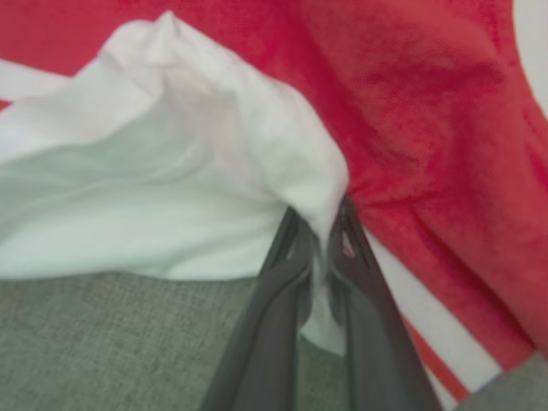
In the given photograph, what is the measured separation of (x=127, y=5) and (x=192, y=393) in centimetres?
9.8

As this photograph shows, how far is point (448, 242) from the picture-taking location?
0.090 m

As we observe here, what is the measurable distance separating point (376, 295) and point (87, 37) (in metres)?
0.093

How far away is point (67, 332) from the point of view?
10.2 centimetres

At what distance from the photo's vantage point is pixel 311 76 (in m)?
0.095

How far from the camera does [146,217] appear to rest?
0.093 m

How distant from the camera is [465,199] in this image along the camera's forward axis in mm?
88

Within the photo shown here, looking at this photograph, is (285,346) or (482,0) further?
(482,0)

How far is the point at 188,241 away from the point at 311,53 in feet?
0.177

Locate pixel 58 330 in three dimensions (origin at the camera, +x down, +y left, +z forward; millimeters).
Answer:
(31, 54, 103)

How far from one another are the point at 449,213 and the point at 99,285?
8.8cm

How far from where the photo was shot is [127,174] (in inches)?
3.51

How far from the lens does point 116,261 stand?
0.308ft

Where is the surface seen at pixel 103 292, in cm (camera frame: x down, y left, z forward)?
(2.2, 4.2, 10.2)

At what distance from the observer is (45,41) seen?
99mm

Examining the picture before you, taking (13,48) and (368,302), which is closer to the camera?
(368,302)

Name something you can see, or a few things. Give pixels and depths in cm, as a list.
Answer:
- white sleeve (114, 170): 8.9 cm
